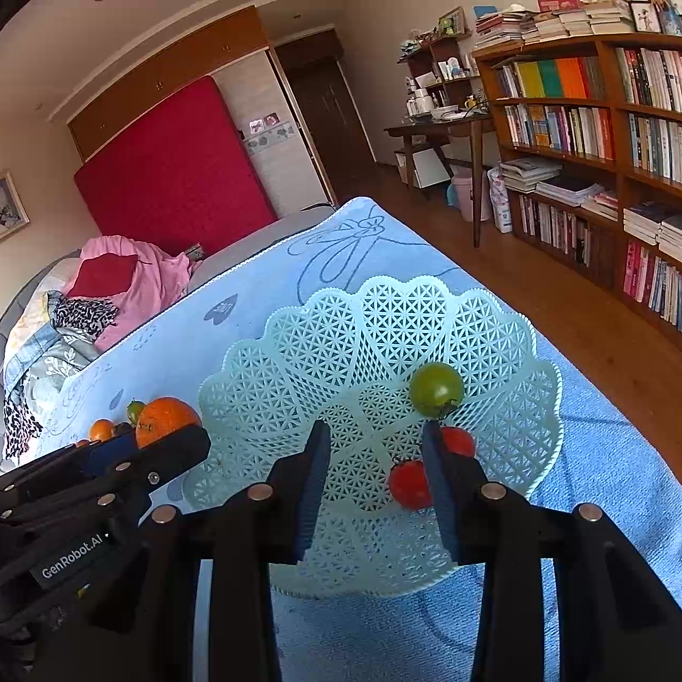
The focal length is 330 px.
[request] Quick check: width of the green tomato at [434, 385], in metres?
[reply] 0.034 metres.
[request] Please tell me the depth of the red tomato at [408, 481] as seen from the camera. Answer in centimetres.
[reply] 15.8 centimetres.
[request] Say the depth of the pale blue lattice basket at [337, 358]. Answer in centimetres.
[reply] 25.7 centimetres.
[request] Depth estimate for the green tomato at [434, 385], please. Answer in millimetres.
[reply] 194 millimetres.
